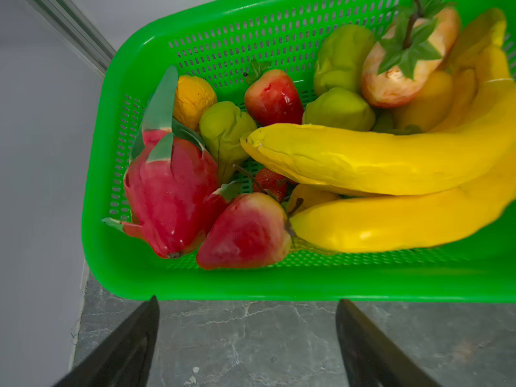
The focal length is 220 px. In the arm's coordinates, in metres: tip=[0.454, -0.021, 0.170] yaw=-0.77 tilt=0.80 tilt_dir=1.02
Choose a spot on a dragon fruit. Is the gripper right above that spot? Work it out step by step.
Dragon fruit: pixel (176, 196)
Spot straight below the gripper: (258, 297)
Offset right in the picture ≈ -0.066 m
Offset up in the picture ≈ 0.071 m
Picture right, in the arm's axes = (cos(yaw), sin(yaw)) = (cos(-0.77), sin(-0.77)) = (0.718, -0.696)
Picture up, in the arm's axes = (-sin(yaw), cos(yaw)) = (0.696, 0.718)
Move = offset right · picture right + offset up · picture up = -0.066 · (0.718, -0.696) + 0.071 · (0.696, 0.718) = (0.002, 0.097) m
New position = tip + move = (0.454, -0.021) + (0.002, 0.097) = (0.456, 0.076) m
Distance to move = √(0.002² + 0.097²) = 0.097 m
Lined up (within 0.02 m)? 0.097 ≥ 0.02, so no
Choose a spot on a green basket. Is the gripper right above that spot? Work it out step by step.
Green basket: pixel (208, 39)
Spot straight below the gripper: (258, 297)
Offset right in the picture ≈ -0.049 m
Offset up in the picture ≈ 0.244 m
Picture right, in the arm's axes = (cos(yaw), sin(yaw)) = (cos(-0.77), sin(-0.77)) = (0.718, -0.696)
Picture up, in the arm's axes = (-sin(yaw), cos(yaw)) = (0.696, 0.718)
Move = offset right · picture right + offset up · picture up = -0.049 · (0.718, -0.696) + 0.244 · (0.696, 0.718) = (0.135, 0.209) m
New position = tip + move = (0.454, -0.021) + (0.135, 0.209) = (0.589, 0.188) m
Distance to move = √(0.135² + 0.209²) = 0.249 m
Lined up (within 0.02 m)? 0.249 ≥ 0.02, so no
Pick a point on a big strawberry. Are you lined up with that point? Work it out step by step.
Big strawberry: pixel (273, 102)
Spot straight below the gripper: (258, 297)
Offset right in the picture ≈ 0.017 m
Offset up in the picture ≈ 0.178 m
Picture right, in the arm's axes = (cos(yaw), sin(yaw)) = (cos(-0.77), sin(-0.77)) = (0.718, -0.696)
Picture up, in the arm's axes = (-sin(yaw), cos(yaw)) = (0.696, 0.718)
Move = offset right · picture right + offset up · picture up = 0.017 · (0.718, -0.696) + 0.178 · (0.696, 0.718) = (0.136, 0.116) m
New position = tip + move = (0.454, -0.021) + (0.136, 0.116) = (0.590, 0.095) m
Distance to move = √(0.136² + 0.116²) = 0.179 m
Lined up (within 0.02 m)? 0.179 ≥ 0.02, so no
